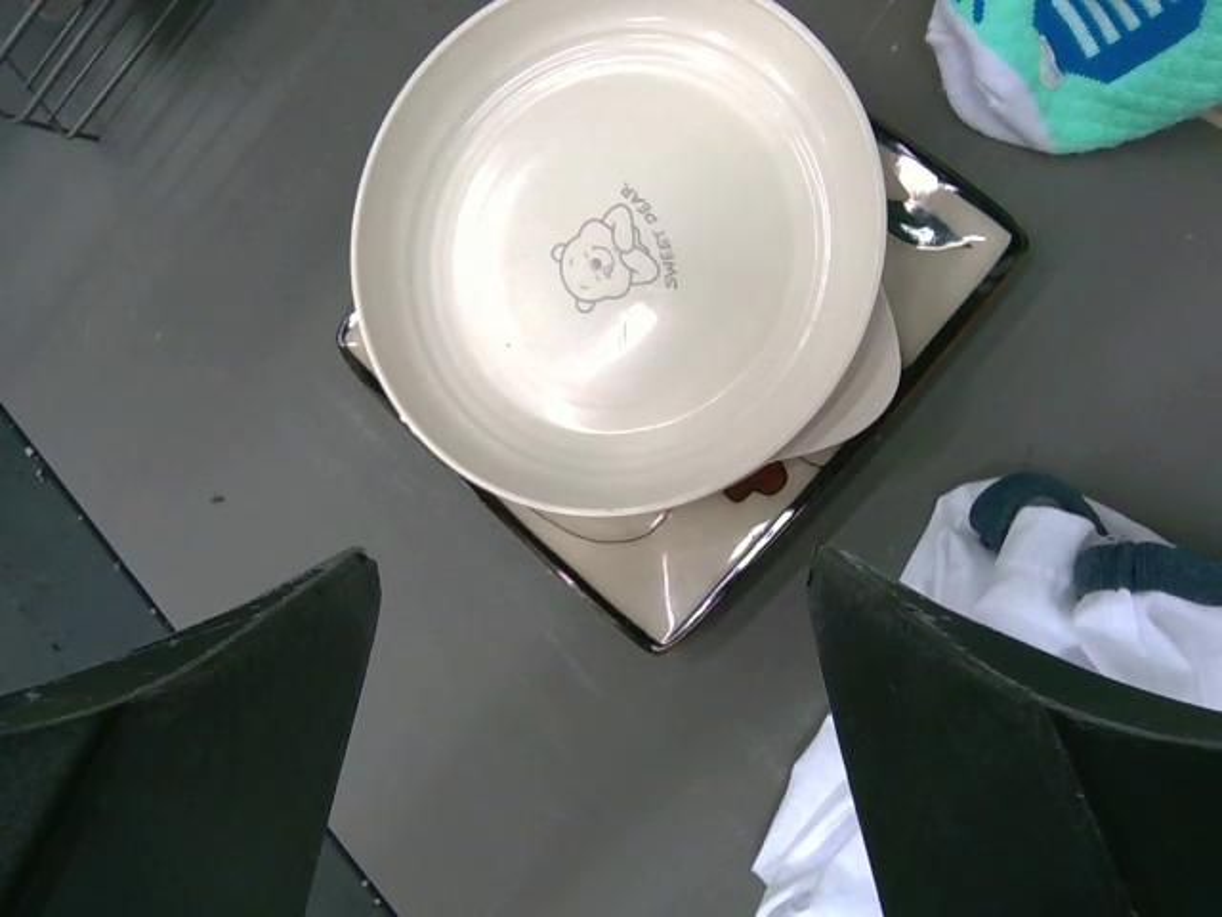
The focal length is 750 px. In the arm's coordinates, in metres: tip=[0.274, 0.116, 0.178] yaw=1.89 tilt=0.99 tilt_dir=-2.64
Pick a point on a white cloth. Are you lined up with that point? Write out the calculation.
White cloth: at (1156, 640)
Going straight down, the gripper lands at: (700, 551)
Gap right in the picture: about 0.135 m
Gap up in the picture: about -0.022 m
Picture right, in the arm's axes = (cos(yaw), sin(yaw)) = (cos(1.89), sin(1.89)) = (-0.314, 0.949)
Picture up, in the arm's axes = (-sin(yaw), cos(yaw)) = (-0.949, -0.314)
Move = gap right * picture right + gap up * picture up = 0.135 * (-0.314, 0.949) + (-0.022) * (-0.949, -0.314) = (-0.022, 0.135) m
Goal = tip + move = (0.274, 0.116) + (-0.022, 0.135) = (0.252, 0.251) m
Length of the move = sqrt((-0.022)^2 + 0.135^2) = 0.137 m
Lined up (within 0.02 m)? 0.137 >= 0.02, so no
